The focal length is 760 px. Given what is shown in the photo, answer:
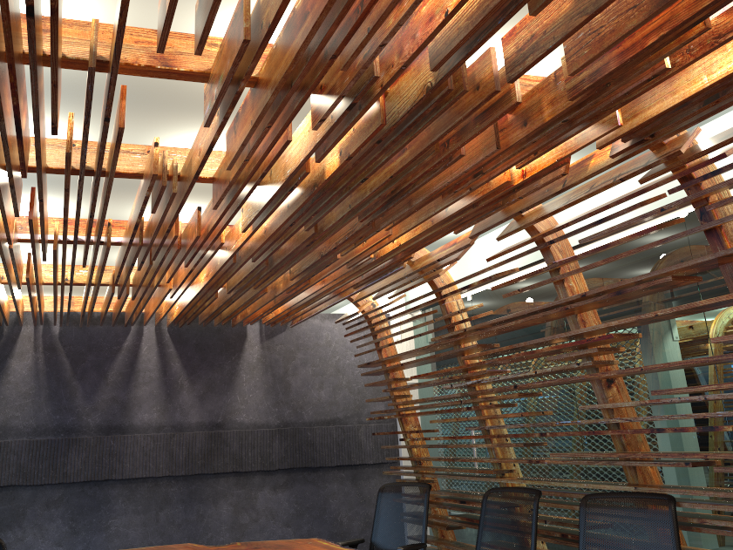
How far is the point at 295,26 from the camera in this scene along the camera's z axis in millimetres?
2695

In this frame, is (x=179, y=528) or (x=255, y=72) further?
(x=179, y=528)

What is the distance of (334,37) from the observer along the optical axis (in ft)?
8.81

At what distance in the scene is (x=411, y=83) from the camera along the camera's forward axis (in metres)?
3.22

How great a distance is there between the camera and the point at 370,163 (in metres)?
3.87

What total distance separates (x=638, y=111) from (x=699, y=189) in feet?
2.20

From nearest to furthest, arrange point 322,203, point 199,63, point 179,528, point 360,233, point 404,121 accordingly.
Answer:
point 199,63, point 404,121, point 322,203, point 360,233, point 179,528

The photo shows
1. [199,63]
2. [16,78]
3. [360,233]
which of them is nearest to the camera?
[16,78]

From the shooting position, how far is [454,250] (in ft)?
19.0

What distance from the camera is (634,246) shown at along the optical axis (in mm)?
6252

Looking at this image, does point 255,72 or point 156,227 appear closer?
point 255,72

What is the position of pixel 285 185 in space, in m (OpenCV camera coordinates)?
(-0.44, -0.49, 4.14)

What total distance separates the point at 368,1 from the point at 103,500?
7507 mm

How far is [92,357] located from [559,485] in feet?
17.9

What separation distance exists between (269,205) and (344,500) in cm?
573

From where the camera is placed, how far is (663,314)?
4.25 metres

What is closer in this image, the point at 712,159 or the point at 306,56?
the point at 306,56

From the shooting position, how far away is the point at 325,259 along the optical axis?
6.04 meters

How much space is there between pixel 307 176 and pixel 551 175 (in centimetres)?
140

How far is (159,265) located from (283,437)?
4006 millimetres

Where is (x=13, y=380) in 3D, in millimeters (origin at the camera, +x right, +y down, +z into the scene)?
(-3822, 1131, 8399)

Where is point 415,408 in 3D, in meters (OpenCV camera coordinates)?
(0.45, 1.21, 7.36)

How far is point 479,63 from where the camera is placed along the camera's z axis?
322 cm
